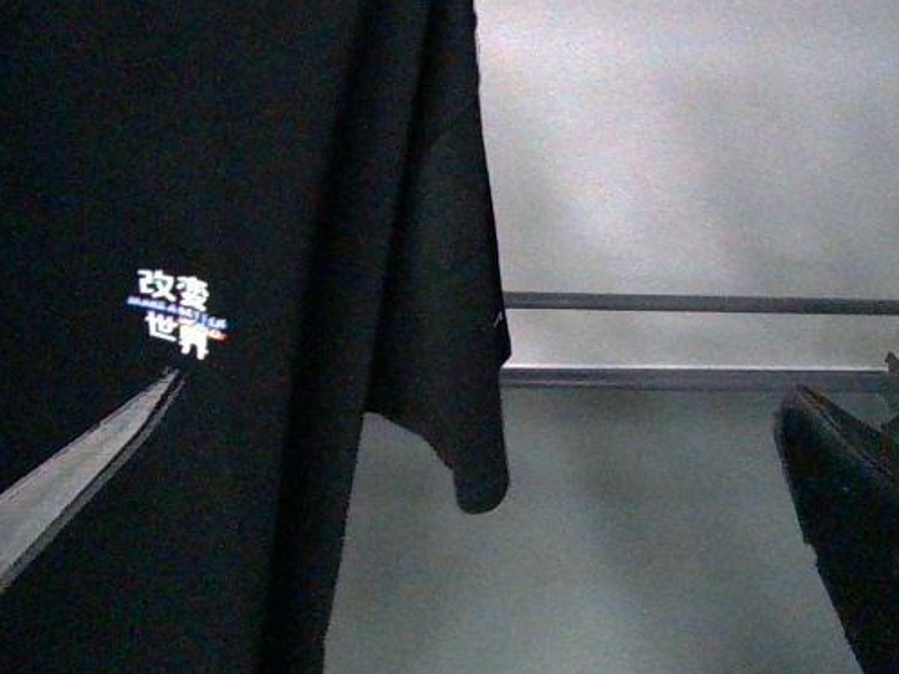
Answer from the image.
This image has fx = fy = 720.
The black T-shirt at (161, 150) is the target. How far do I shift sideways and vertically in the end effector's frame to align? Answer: left by 11.0 centimetres, down by 3.6 centimetres
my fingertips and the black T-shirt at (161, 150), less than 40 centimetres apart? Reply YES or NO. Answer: YES
